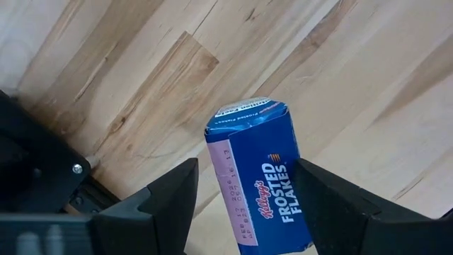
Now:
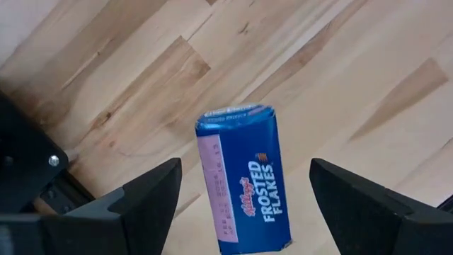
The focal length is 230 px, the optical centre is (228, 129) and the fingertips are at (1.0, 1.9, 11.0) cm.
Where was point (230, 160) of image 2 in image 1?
[243, 164]
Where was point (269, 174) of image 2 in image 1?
[283, 174]
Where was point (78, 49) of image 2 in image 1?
[87, 57]
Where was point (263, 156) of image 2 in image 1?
[276, 156]
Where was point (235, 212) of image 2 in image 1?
[252, 215]
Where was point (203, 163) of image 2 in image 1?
[215, 169]
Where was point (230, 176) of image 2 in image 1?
[244, 180]
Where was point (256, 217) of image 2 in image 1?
[274, 219]
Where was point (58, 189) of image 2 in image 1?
[84, 195]
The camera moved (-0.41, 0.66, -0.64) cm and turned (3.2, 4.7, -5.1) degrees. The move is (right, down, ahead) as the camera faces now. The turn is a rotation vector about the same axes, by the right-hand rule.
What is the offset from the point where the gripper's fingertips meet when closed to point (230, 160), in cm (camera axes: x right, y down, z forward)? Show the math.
In image 1: (243, 164)
Lens distortion: small
Without the rotation = (243, 164) rotated by (-3.2, -4.7, 5.1) degrees = (220, 178)
Parallax in y = 178 - 160 = 18 px
Pixels from centre = 178 - 129 = 49 px
Depth = (focal length * move down - pixels from centre * move ahead) / parallax = (230 * 0.66 - 49 * (-0.64)) / 18 = (151.8 - (-31.36)) / 18 = 183.16 / 18 = 10.2 cm
Right of the camera = (x - centre x) * depth / focal length = (230 - 228) * 10.2 / 230 = 0.1 cm
Down from the camera = (y - centre y) * depth / focal length = (160 - 129) * 10.2 / 230 = 1.4 cm
From the fingertips = (right, down, depth) - fingertips = (0.1, 1.4, 10.2) - (1.0, 1.9, 11.0) = (-0.9, -0.5, -0.8) cm
If I closed now, would that point be between the fingertips? yes
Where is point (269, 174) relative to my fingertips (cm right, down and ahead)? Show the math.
In image 1: (283, 174)
Lens distortion: small
Without the rotation = (283, 174) rotated by (-3.2, -4.7, 5.1) degrees = (259, 191)
Parallax in y = 191 - 174 = 17 px
Pixels from centre = 191 - 129 = 62 px
Depth = (focal length * move down - pixels from centre * move ahead) / parallax = (230 * 0.66 - 62 * (-0.64)) / 17 = (151.8 - (-39.68)) / 17 = 191.48 / 17 = 11.3 cm
Right of the camera = (x - centre x) * depth / focal length = (269 - 228) * 11.3 / 230 = 2.0 cm
Down from the camera = (y - centre y) * depth / focal length = (174 - 129) * 11.3 / 230 = 2.2 cm
From the fingertips = (right, down, depth) - fingertips = (2.0, 2.2, 11.3) - (1.0, 1.9, 11.0) = (1.0, 0.3, 0.3) cm
If I closed now, would that point be between the fingertips? yes
